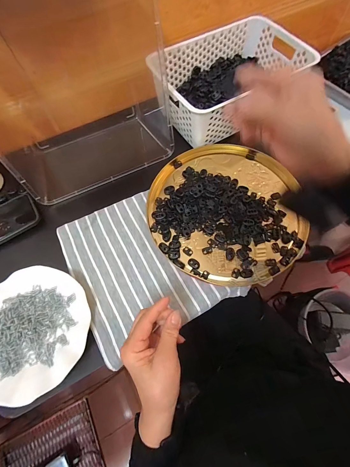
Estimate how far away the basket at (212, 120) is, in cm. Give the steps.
Opposite edges: (169, 116), (320, 55)
True size ≈ 36.0 cm
Size in pixels = √((320 − 169)² + (116 − 55)²) = 163 px
Focal length ≈ 230 px
Depth = focal length × true size / size in pixels = 230 × 36.0 / 163 = 50.8 cm
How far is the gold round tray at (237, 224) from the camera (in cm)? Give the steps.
Opposite edges: (147, 223), (309, 224)
True size ≈ 30.7 cm
Size in pixels = √((309 − 147)² + (224 − 223)²) = 162 px
Depth = focal length × true size / size in pixels = 230 × 30.7 / 162 = 43.6 cm
